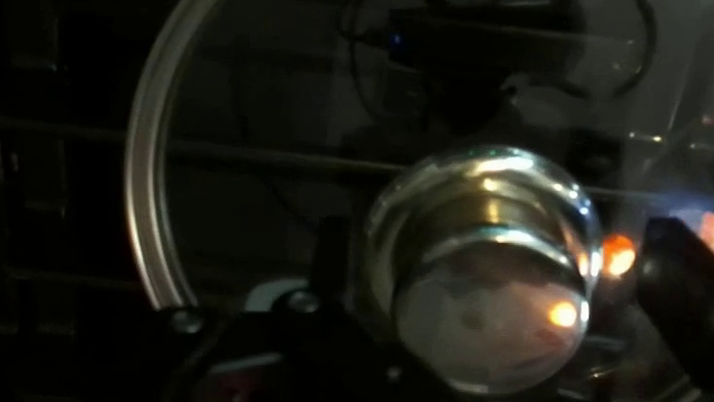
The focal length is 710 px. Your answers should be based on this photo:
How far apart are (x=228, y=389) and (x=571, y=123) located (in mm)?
151

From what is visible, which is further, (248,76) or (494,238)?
(248,76)

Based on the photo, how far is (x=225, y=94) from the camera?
21.8cm

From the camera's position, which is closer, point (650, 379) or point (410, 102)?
point (410, 102)

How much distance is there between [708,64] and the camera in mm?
210

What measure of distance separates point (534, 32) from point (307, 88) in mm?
71

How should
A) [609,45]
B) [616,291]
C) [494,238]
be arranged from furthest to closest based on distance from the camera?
[616,291] > [609,45] > [494,238]

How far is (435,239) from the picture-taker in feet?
0.51

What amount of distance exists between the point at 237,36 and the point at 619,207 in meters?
0.13

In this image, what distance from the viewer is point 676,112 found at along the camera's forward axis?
21.8 cm

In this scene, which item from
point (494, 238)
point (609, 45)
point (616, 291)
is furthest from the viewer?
point (616, 291)

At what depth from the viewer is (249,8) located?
0.697 feet

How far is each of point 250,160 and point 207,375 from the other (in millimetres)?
106

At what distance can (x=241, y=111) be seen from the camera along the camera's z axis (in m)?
0.22

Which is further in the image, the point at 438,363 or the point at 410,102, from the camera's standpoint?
the point at 410,102

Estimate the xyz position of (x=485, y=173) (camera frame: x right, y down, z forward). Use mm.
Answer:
(30, -6, 168)

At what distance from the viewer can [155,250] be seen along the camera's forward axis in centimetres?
19.6

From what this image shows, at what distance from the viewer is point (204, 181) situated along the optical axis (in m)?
0.22

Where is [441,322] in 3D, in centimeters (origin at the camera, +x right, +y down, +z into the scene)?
(1.9, 2.7, 15.8)

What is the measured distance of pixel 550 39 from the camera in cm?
21.3

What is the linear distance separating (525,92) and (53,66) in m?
0.15

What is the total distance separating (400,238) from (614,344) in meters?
0.13

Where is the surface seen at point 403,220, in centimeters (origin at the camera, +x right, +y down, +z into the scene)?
(1.1, 0.4, 16.7)
